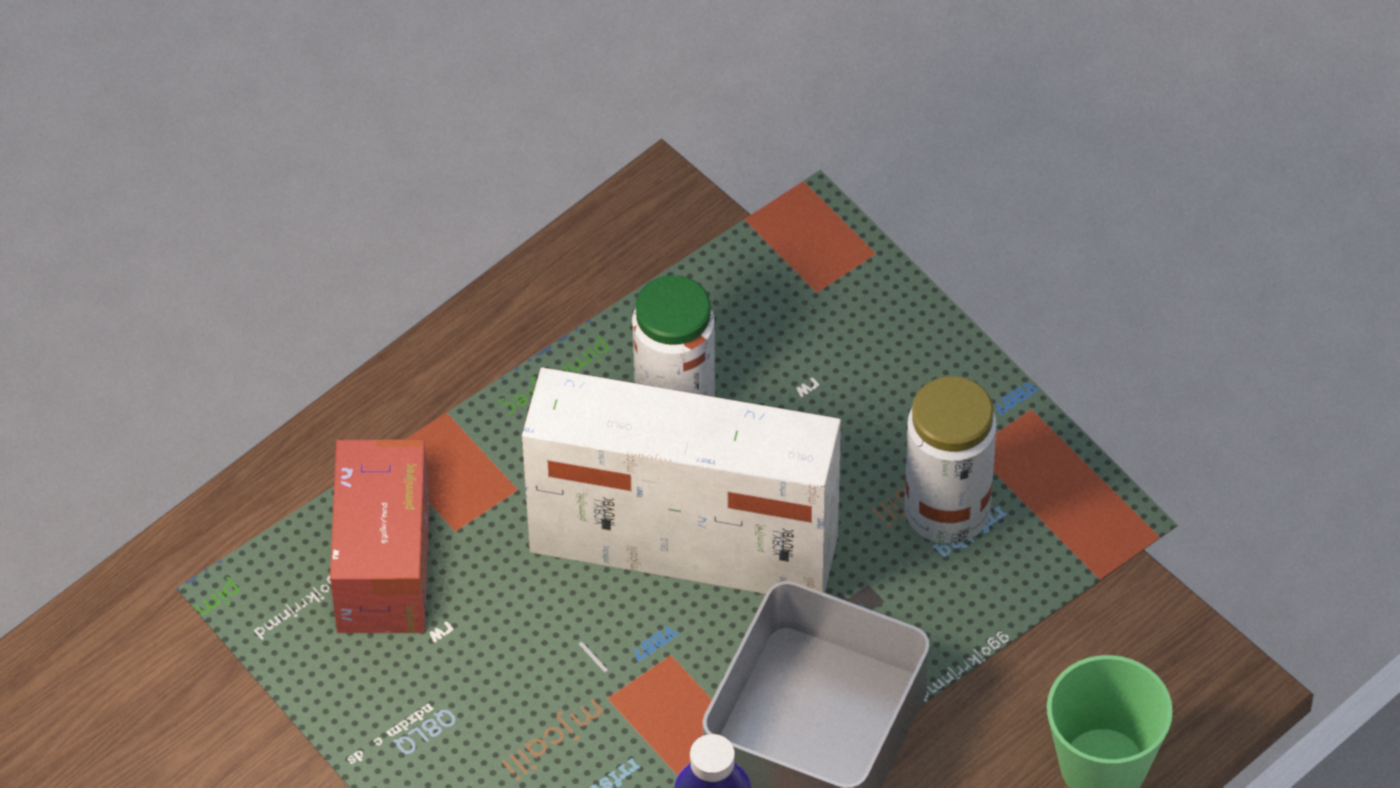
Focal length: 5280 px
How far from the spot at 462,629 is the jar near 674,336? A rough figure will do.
about 1 ft
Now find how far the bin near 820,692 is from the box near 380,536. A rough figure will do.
about 1 ft
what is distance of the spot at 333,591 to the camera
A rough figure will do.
about 13 ft
